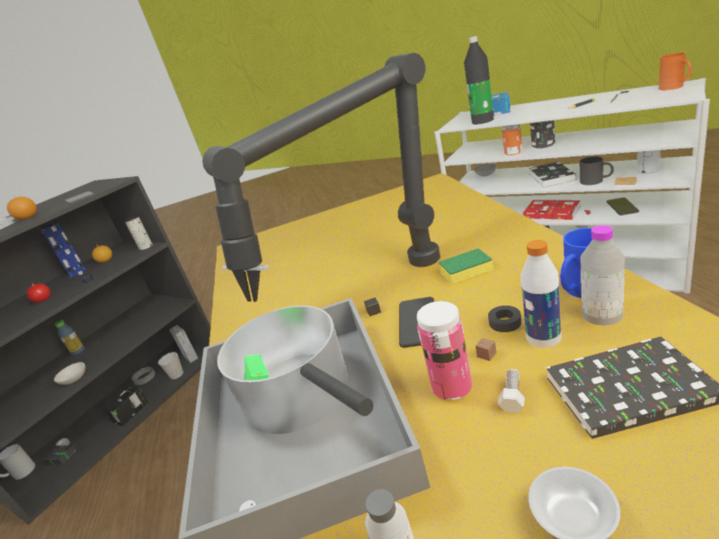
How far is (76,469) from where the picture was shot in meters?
1.662

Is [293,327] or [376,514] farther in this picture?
[293,327]

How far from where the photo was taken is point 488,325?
2.802ft

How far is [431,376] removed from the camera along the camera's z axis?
70.7 cm

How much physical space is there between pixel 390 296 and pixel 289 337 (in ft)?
0.847

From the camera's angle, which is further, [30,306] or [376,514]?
[30,306]

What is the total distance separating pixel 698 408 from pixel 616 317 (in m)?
0.202

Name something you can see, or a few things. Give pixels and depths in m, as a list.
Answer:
- jar [444, 350]: 0.664 m
- block [485, 349]: 0.762 m

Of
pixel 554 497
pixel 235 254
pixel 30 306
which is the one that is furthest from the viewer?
pixel 30 306

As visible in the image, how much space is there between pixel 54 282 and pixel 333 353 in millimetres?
1545

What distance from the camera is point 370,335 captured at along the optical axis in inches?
36.11

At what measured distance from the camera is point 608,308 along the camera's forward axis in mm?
762

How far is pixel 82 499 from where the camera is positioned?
154.9 centimetres

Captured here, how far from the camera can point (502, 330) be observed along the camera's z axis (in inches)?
32.46

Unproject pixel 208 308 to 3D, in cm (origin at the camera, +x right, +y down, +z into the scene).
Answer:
(-84.4, 21.8, 256.2)

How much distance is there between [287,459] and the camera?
689mm

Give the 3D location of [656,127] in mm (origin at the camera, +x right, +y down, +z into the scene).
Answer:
(1102, -529, 1705)

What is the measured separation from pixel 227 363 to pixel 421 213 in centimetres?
53.5
